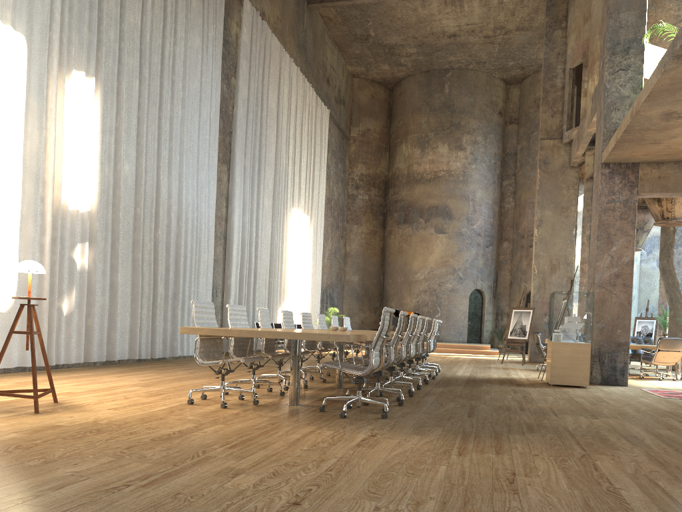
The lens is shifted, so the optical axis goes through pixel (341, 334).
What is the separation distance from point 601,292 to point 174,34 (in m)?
9.22

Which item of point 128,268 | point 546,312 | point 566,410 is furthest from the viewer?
point 546,312

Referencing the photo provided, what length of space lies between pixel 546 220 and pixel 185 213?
1050 cm

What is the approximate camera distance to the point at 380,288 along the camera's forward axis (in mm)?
26480

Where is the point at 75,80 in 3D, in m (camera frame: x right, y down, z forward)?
(-3.92, -3.76, 8.65)

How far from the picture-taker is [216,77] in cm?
1289

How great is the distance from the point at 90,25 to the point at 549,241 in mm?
12903

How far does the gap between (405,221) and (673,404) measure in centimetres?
1825

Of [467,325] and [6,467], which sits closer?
[6,467]

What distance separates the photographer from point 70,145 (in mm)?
8553

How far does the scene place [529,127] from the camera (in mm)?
24264

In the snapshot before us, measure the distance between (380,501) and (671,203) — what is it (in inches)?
548

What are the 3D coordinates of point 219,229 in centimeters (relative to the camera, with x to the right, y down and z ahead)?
(-284, -247, 1369)

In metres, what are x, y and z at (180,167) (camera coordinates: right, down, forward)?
(-3.18, -3.30, 11.55)

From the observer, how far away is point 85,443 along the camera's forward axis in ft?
12.4

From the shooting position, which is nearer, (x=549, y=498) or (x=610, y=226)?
(x=549, y=498)

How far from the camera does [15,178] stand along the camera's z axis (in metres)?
7.61

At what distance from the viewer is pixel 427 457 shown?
3834 mm

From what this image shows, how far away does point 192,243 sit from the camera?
12.1 metres

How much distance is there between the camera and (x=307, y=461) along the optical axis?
3.56m

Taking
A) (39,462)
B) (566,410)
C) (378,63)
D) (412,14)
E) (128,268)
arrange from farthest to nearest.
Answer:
(378,63) > (412,14) > (128,268) > (566,410) > (39,462)

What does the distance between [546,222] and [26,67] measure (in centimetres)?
1373

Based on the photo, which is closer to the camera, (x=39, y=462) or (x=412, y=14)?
(x=39, y=462)
